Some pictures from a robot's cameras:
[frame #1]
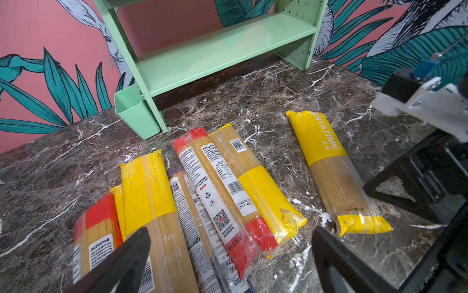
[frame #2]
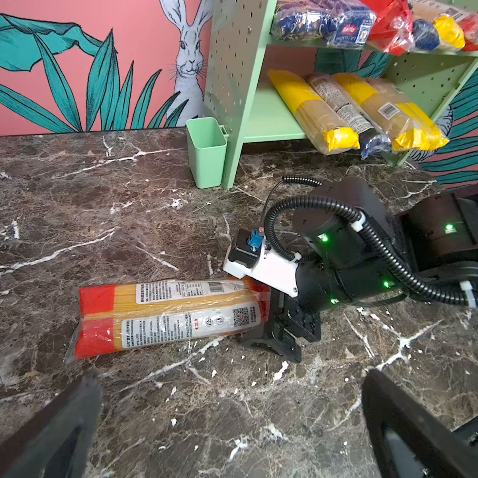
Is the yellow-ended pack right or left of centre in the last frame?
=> right
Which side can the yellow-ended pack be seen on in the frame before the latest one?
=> right
